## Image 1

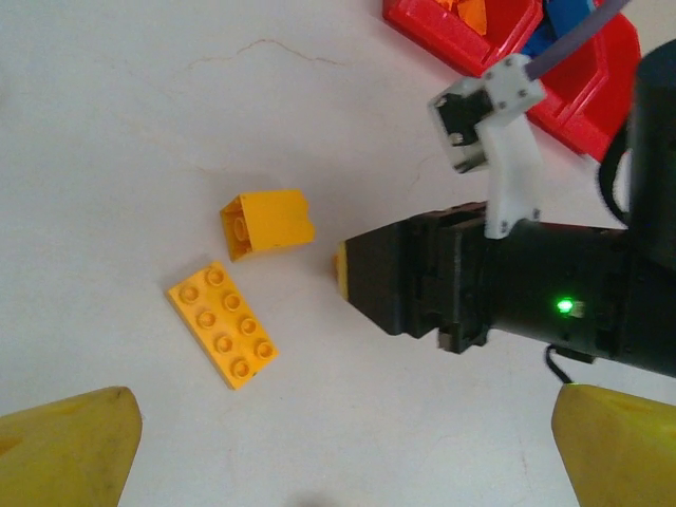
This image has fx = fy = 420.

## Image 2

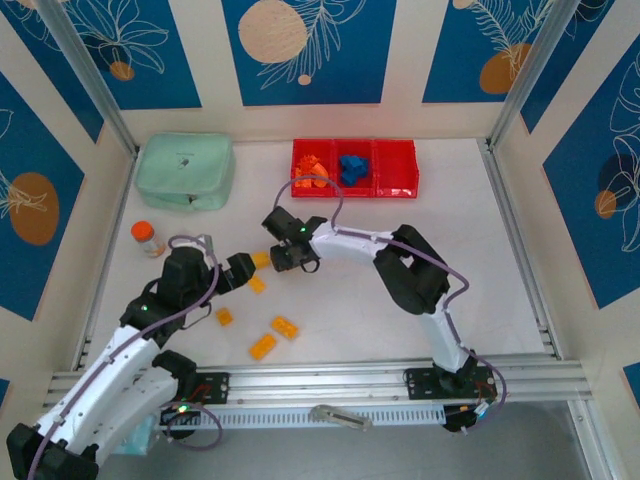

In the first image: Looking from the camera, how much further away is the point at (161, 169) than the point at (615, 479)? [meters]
0.154 m
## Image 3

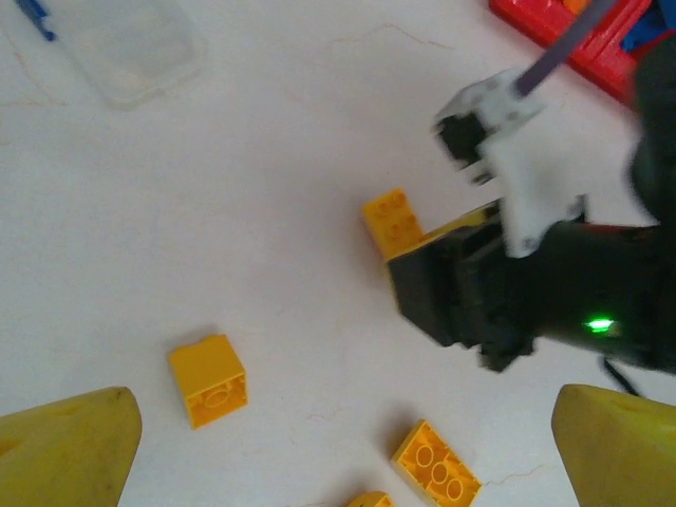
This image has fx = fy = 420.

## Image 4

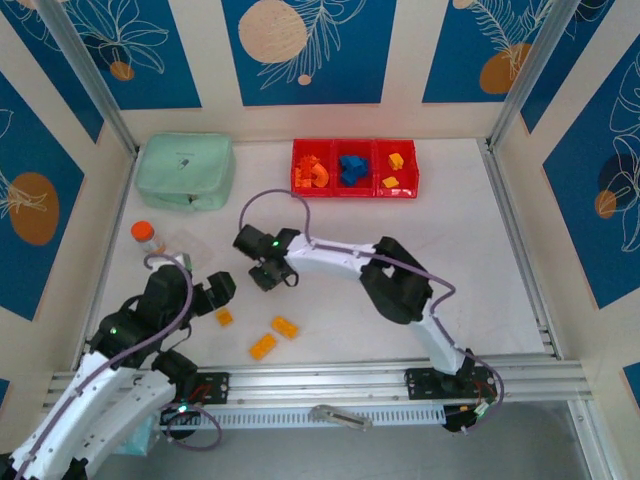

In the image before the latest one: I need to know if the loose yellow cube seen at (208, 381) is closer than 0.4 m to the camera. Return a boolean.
true
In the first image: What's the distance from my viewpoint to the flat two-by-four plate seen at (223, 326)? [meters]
0.220 m
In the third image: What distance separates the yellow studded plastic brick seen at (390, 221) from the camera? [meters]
0.279 m
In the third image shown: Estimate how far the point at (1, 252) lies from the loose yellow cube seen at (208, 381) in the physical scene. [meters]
0.118 m
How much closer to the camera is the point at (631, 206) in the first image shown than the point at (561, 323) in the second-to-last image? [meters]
0.034 m
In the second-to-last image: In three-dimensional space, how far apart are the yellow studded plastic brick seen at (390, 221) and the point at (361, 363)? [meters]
0.096 m
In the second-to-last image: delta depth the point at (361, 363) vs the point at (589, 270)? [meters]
0.112 m
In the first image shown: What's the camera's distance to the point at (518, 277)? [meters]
0.183 m
